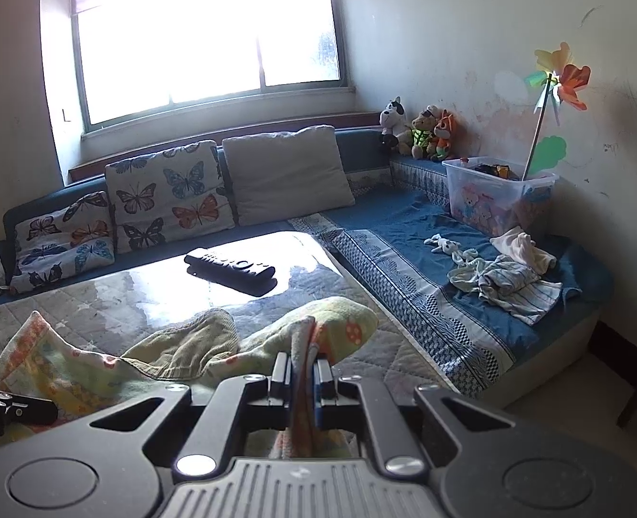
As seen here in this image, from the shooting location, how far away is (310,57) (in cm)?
254.5

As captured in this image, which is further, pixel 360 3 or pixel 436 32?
pixel 360 3

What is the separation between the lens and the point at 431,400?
0.078 m

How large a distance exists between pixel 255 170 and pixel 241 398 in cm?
177.0

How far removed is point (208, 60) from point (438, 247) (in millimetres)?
2238

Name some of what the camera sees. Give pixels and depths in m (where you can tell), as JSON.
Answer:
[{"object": "blue sofa", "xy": [396, 213], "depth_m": 1.604}, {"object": "garment", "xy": [110, 375], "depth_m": 0.203}, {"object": "clear toy box", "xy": [496, 194]}]

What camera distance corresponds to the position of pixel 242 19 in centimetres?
225.6

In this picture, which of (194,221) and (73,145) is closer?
(194,221)

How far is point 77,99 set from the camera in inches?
77.43

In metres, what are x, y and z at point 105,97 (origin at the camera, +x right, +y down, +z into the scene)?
(-1.601, -1.261, 2.132)

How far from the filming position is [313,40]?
250.2 centimetres

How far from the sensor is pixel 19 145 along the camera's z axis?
143.3 cm

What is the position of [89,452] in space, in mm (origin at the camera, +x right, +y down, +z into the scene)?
(-43, 36, 48)

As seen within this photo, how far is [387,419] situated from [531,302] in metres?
0.964

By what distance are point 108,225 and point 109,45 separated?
1601 millimetres

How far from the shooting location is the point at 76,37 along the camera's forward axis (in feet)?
5.943

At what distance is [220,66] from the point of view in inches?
92.92

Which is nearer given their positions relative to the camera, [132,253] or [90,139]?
[132,253]
